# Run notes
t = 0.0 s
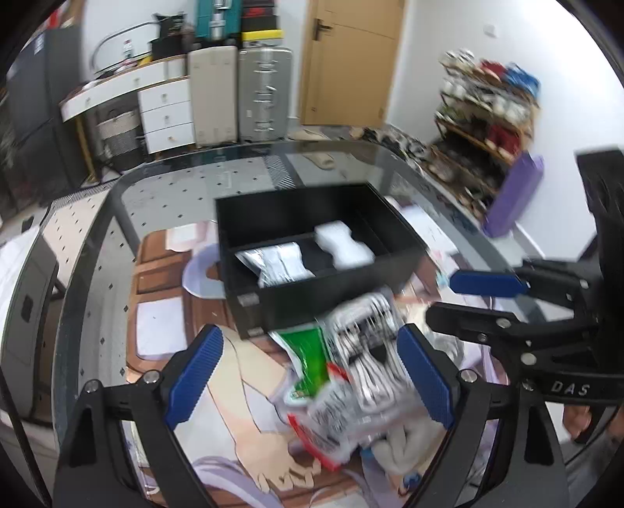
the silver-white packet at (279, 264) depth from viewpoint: 24.4 cm
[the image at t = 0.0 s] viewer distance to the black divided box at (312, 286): 16.9 cm
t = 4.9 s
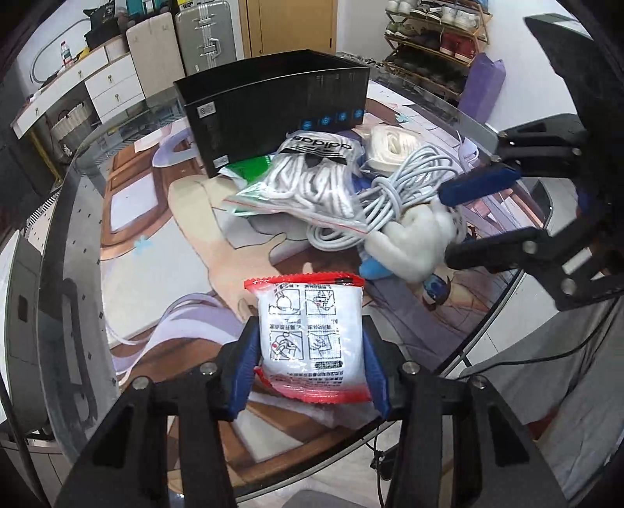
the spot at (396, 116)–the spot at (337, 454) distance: 34.0 cm
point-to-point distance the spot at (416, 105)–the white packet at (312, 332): 36.5 cm
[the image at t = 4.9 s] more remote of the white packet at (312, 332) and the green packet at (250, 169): the green packet
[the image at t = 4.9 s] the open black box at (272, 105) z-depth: 16.3 cm
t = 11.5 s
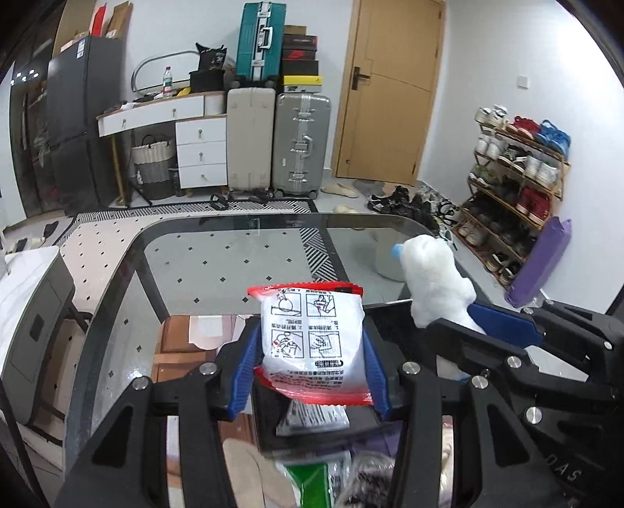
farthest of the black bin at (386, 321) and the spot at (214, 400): the black bin at (386, 321)
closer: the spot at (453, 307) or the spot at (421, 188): the spot at (453, 307)
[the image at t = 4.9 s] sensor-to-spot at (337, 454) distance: 9.3 cm
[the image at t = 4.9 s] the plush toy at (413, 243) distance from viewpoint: 11.6 cm
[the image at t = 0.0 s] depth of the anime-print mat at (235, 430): 14.3 cm
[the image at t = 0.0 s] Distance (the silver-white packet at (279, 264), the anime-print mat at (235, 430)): 16.4 cm
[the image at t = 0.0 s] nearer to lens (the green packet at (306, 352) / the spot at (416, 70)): the green packet at (306, 352)
